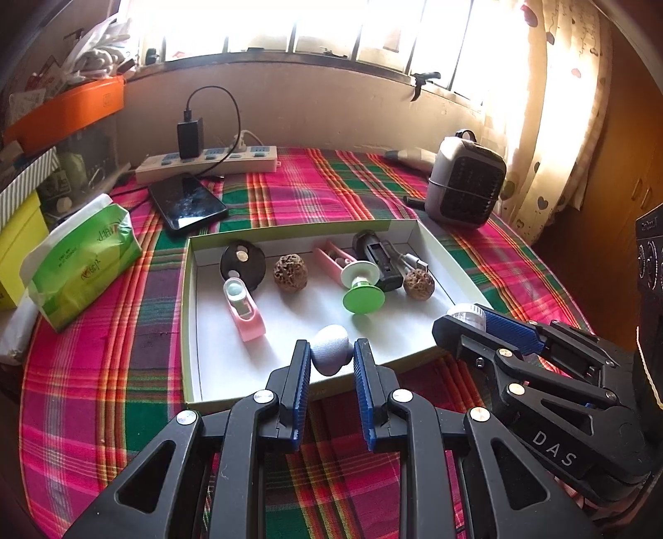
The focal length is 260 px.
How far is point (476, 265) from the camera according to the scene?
299 mm

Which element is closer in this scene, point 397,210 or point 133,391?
point 133,391

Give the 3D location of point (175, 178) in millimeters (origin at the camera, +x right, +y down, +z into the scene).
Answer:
(-241, -161, 320)

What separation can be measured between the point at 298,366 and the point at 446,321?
0.083m

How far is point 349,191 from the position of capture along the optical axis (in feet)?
1.214

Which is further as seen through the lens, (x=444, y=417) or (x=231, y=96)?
(x=231, y=96)

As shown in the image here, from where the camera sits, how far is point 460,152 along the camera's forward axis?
0.896 ft

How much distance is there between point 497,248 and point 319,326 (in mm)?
325

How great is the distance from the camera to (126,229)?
0.609ft

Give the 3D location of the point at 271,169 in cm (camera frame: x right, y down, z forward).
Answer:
(-9.8, -18.3, 38.1)

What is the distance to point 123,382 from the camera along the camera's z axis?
0.430ft

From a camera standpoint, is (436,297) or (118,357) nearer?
(118,357)

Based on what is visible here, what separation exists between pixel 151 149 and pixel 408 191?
548 mm

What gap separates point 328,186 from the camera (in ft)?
1.243

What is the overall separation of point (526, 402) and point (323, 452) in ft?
0.398

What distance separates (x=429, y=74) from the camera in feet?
1.417

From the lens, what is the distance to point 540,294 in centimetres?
28.6

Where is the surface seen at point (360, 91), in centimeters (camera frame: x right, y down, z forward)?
(6.7, -43.1, 45.6)

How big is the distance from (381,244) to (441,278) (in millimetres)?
75

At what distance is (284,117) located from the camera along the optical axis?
0.468m

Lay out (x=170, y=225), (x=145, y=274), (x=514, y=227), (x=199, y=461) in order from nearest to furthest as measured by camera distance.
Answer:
1. (x=199, y=461)
2. (x=145, y=274)
3. (x=170, y=225)
4. (x=514, y=227)

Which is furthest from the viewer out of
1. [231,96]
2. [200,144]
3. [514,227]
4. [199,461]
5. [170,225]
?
[514,227]

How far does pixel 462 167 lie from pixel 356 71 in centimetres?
35.8
